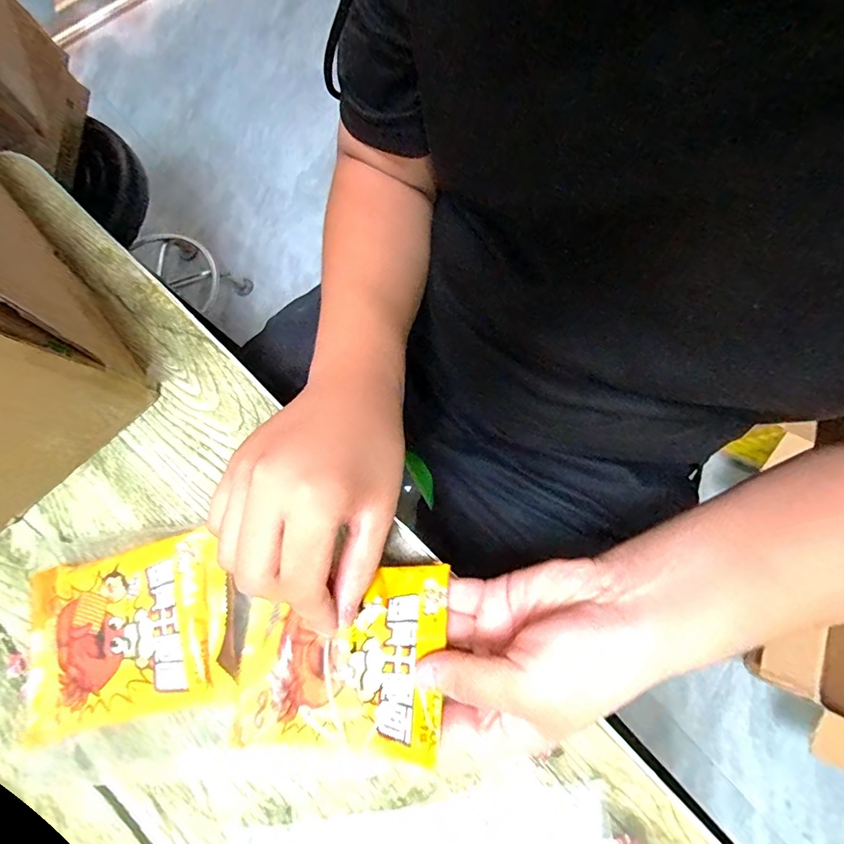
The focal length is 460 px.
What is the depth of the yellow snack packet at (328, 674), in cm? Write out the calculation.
Opposite edges: (238, 698), (442, 698)
Actual span ≈ 11.0 cm
Span in the image = 442 − 238 = 204 px
Depth = focal length × actual span / span in the image = 460 × 11.0 / 204 = 24.8 cm
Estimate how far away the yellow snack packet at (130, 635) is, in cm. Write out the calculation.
Opposite edges: (29, 663), (226, 613)
Actual span ≈ 12.0 cm
Span in the image = √((226 − 29)² + (663 − 613)²) = 203 px
Depth = focal length × actual span / span in the image = 460 × 12.0 / 203 = 27.2 cm
